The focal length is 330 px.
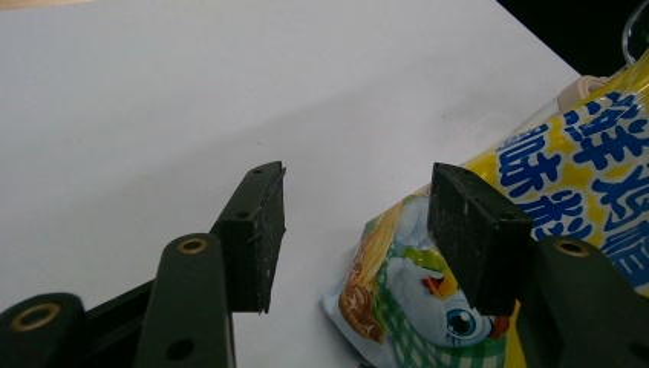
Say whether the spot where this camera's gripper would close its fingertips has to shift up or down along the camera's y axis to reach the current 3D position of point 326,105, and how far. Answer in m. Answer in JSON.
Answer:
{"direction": "up", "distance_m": 0.067}

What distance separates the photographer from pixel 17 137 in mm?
178

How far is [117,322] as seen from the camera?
65mm

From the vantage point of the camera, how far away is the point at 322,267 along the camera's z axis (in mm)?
201

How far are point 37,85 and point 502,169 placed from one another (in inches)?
10.06

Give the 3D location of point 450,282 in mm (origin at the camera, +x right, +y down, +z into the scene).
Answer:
(49, 39, 130)

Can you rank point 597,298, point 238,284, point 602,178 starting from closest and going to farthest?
point 597,298 → point 238,284 → point 602,178

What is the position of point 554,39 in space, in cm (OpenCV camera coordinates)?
(66.6, -41.9, 95.3)

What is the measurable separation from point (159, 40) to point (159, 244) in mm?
162

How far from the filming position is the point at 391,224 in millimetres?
160

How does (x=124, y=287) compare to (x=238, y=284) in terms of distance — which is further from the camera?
(x=124, y=287)

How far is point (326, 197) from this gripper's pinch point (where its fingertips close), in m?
0.12

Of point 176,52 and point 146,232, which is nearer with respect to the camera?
point 146,232

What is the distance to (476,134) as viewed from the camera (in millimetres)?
330

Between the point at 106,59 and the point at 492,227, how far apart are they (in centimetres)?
25.6

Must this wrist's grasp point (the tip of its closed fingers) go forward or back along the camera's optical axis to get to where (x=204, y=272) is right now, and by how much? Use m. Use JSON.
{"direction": "back", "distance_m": 0.048}

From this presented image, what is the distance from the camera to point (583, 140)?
0.11 metres

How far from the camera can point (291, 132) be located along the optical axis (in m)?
0.25

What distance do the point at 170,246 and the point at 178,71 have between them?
0.679ft

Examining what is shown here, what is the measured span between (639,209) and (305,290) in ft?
0.49

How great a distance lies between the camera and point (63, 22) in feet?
0.74

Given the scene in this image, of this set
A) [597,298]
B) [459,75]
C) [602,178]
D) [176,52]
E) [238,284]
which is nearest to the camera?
[597,298]

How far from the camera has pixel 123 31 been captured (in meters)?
0.24

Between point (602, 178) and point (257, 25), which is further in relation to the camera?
point (257, 25)

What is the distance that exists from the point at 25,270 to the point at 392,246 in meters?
0.17

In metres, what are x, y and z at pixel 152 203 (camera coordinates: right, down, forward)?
(-0.096, 0.011, 0.185)

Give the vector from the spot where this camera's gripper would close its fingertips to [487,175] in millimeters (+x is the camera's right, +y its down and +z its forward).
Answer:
(54, -5, 18)
